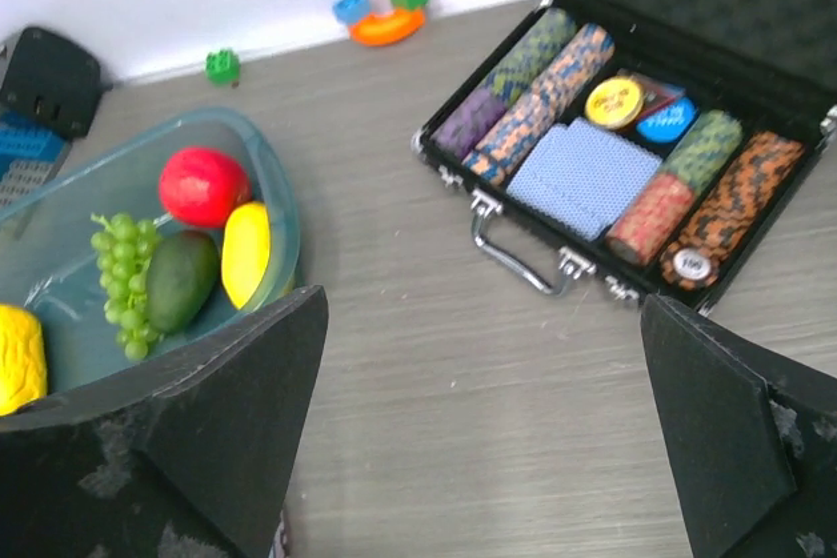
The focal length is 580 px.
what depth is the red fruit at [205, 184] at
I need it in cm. 52.7
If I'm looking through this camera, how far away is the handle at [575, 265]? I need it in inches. 17.8
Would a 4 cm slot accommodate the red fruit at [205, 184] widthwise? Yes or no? No.
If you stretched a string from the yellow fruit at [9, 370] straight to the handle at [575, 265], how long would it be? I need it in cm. 51.7
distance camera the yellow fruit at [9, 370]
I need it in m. 0.519
